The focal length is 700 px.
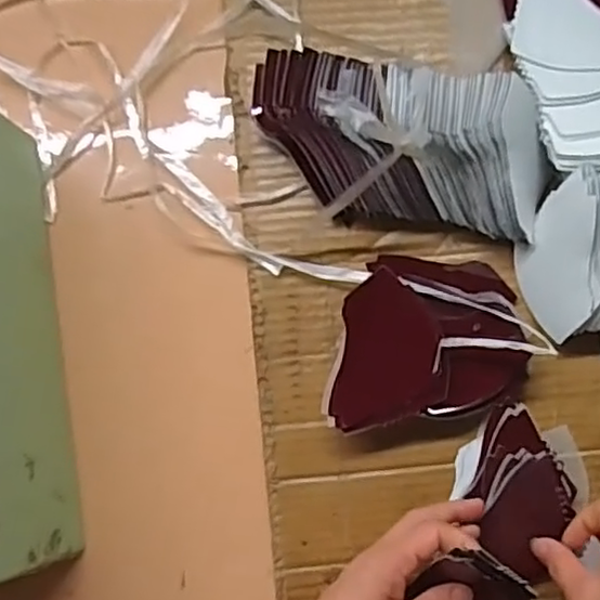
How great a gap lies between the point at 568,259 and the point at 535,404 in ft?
0.342

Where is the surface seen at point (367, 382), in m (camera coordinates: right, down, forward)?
(0.047, 0.057, 0.468)

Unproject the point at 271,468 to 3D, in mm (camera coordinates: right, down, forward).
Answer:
(-18, 120, 498)

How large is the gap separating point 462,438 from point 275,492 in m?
0.137

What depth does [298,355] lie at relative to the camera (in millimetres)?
509

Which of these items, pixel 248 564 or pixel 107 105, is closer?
pixel 248 564

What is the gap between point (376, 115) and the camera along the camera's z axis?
43.1 cm

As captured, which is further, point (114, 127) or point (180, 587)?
point (114, 127)

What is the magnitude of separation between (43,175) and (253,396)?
211 mm

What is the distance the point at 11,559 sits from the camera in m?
0.426

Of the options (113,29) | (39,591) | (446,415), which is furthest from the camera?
(113,29)

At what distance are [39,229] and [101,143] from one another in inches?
2.89

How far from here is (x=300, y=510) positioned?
487 mm

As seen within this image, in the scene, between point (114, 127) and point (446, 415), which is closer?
point (446, 415)

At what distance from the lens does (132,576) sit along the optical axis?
504mm

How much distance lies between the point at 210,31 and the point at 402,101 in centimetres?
17.0

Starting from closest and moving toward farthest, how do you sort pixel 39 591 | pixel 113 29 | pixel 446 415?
pixel 446 415
pixel 39 591
pixel 113 29

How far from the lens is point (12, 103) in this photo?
57.2 cm

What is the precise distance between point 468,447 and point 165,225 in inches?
10.42

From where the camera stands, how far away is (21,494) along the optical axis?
44.0cm

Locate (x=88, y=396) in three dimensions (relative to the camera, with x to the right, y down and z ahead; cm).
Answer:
(-14.6, 7.4, 54.3)

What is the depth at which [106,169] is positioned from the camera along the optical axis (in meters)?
0.553

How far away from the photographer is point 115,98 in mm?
556
